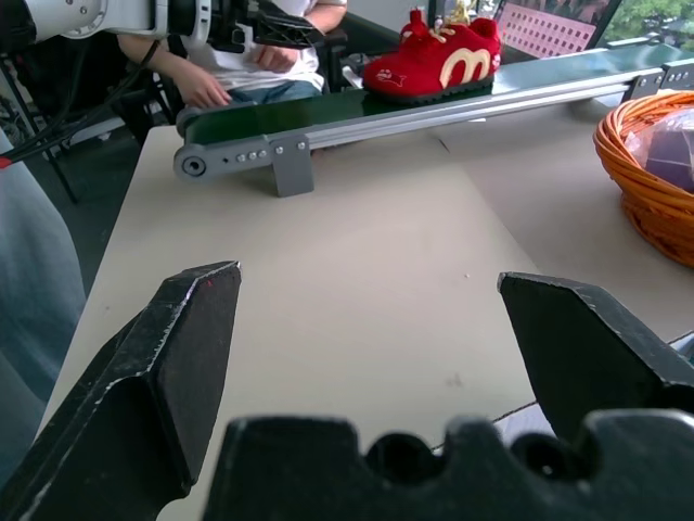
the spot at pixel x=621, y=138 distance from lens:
40.2 centimetres
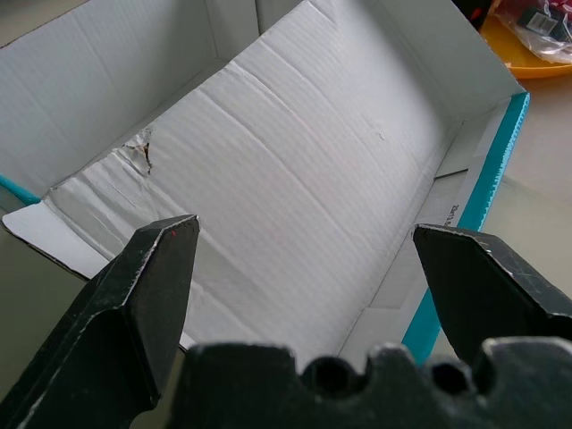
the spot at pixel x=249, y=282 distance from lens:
15.9 centimetres
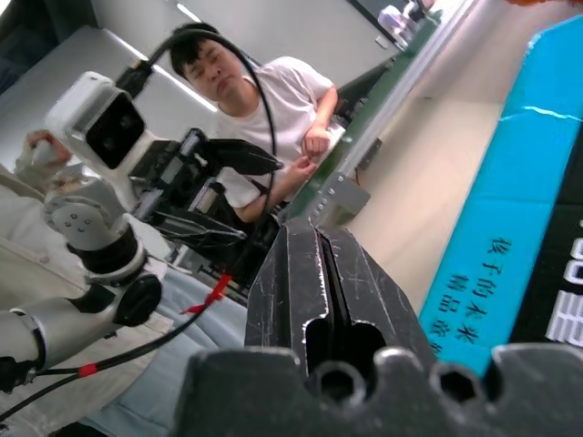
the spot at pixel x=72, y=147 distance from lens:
23.3 centimetres
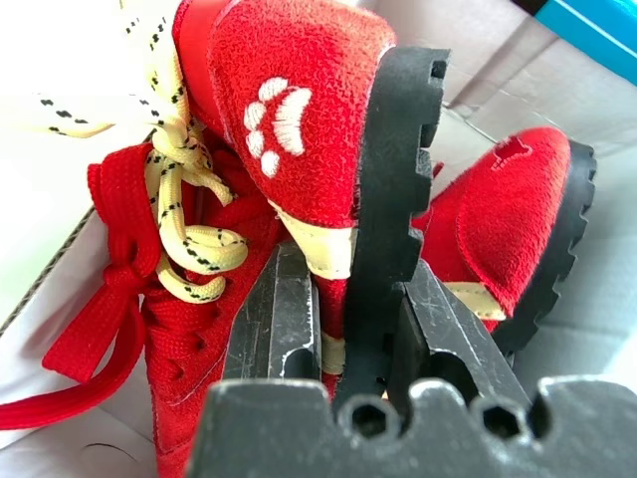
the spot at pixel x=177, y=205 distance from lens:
9.5 centimetres
